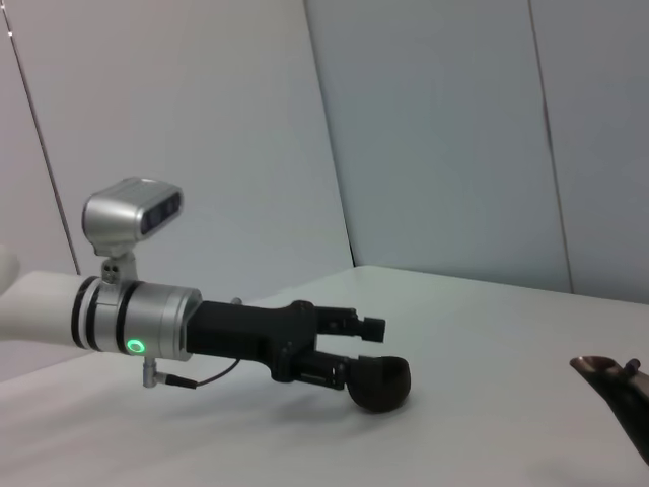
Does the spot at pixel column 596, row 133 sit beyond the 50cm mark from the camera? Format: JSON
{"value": true}
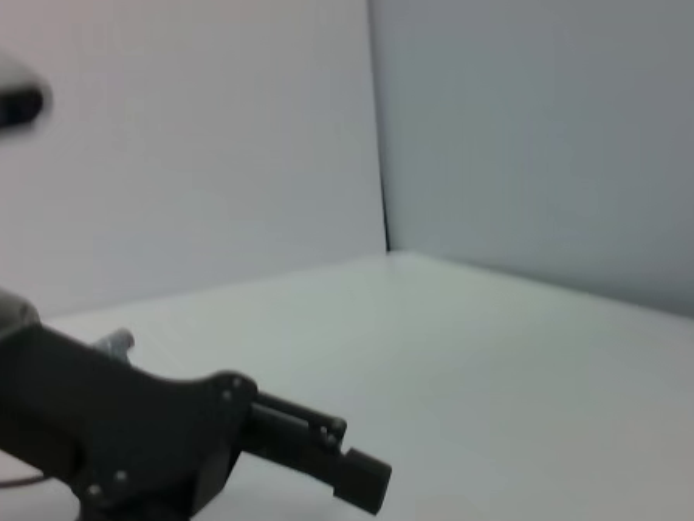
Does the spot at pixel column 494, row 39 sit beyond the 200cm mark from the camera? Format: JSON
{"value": false}
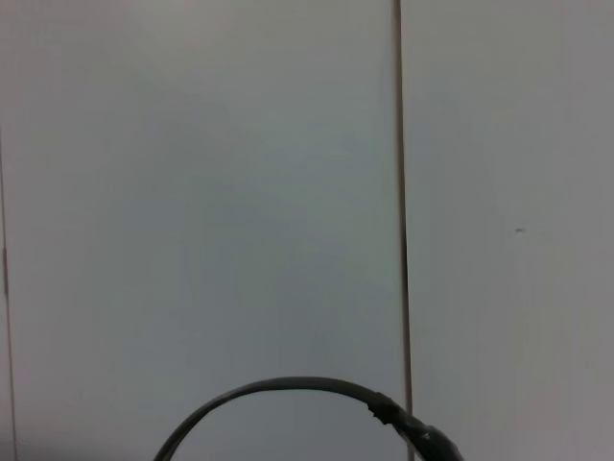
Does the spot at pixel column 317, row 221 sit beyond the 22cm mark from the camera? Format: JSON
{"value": true}
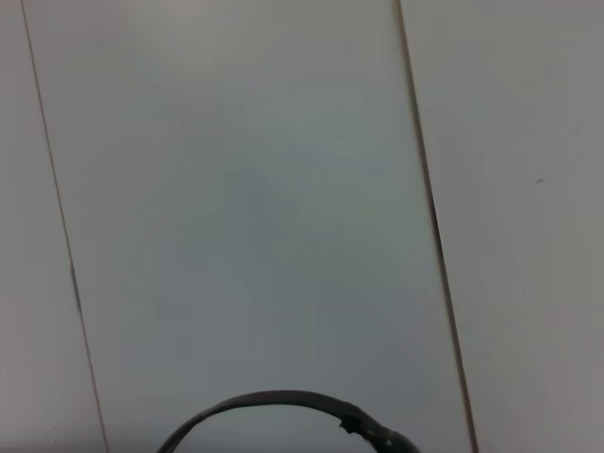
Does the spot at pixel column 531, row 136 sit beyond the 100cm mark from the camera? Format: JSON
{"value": false}
